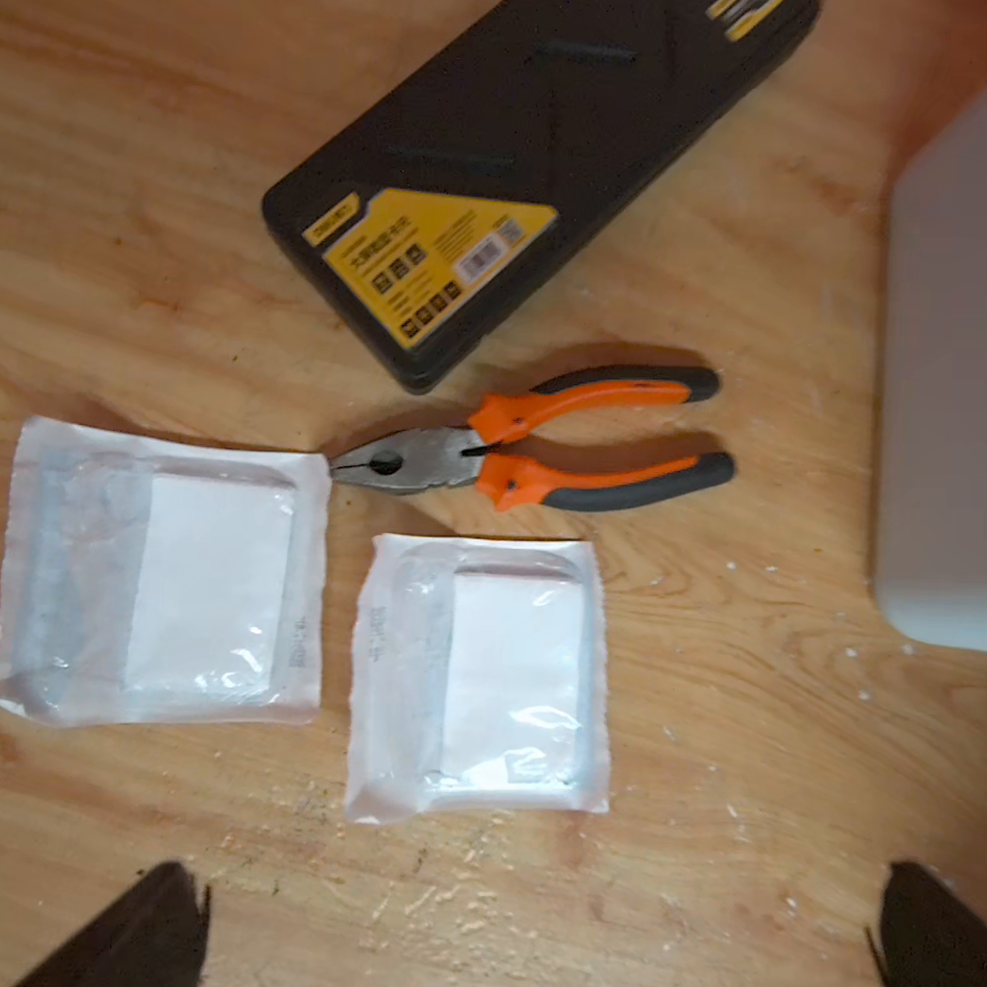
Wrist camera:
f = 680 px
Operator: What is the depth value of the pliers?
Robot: 10.3 in.
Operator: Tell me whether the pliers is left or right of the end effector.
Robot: Left.
